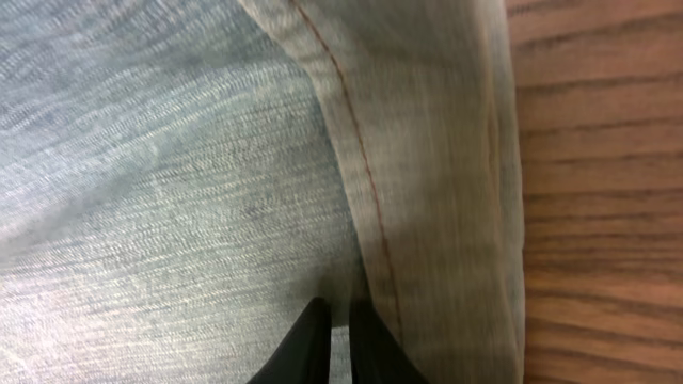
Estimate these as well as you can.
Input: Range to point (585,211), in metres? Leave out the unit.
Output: 0.088
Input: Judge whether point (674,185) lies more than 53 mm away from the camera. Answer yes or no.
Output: Yes
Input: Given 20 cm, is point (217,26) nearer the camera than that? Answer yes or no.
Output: Yes
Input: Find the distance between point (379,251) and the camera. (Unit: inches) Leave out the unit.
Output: 4.0
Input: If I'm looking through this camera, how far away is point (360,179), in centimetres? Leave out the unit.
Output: 9.8
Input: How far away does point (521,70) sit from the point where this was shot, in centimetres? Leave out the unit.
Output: 8.4
